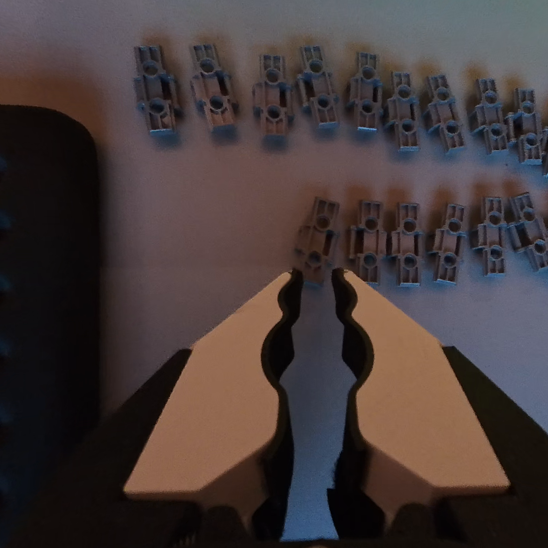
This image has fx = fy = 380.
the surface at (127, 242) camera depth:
16.5 centimeters
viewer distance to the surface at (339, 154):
17.6 centimeters
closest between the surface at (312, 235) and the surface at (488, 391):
the surface at (488, 391)
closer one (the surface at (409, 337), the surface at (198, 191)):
the surface at (409, 337)
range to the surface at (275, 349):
9.9 centimeters
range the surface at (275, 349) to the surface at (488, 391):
5.2 centimeters
